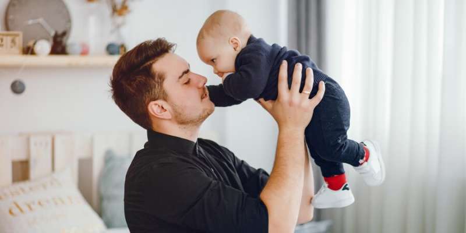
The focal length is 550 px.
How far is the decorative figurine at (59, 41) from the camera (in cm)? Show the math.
Edges: (57, 31), (57, 54)
Physical size ≈ 13.8 cm
Size in the image = 54 − 31 = 23 px
Depth = focal length × physical size ÷ size in the image = 550 × 13.8 ÷ 23 = 330.0 cm
